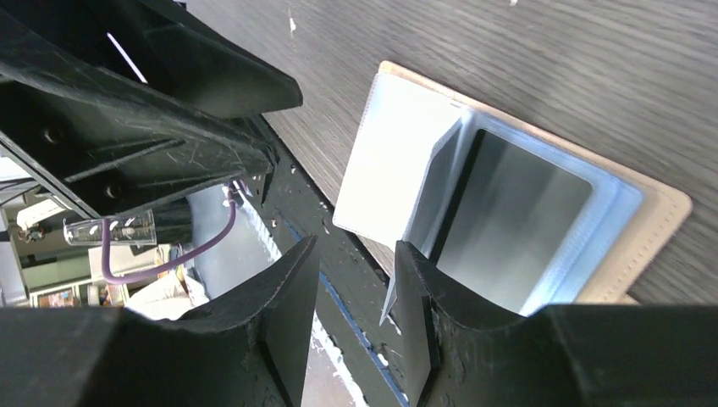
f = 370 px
1. Say how much deeper pixel (346, 79) sits than pixel (168, 328).
approximately 20.8 cm
2. What's nearer the camera in this picture, pixel (281, 131) or pixel (472, 80)?
pixel (472, 80)
3. Along the viewing direction, how far away is pixel (430, 122)?
approximately 19.3 cm
4. Check which of pixel (604, 253) and pixel (344, 329) is farther from the camera.
pixel (344, 329)
5. What's the 3D distance pixel (344, 329) to pixel (281, 131)?
approximately 18.6 cm
6. If you stretched a string from pixel (168, 328) straight to pixel (472, 80), how long would it be?
approximately 16.6 cm
7. Say how far pixel (346, 79) is from pixel (604, 253).
approximately 18.3 cm
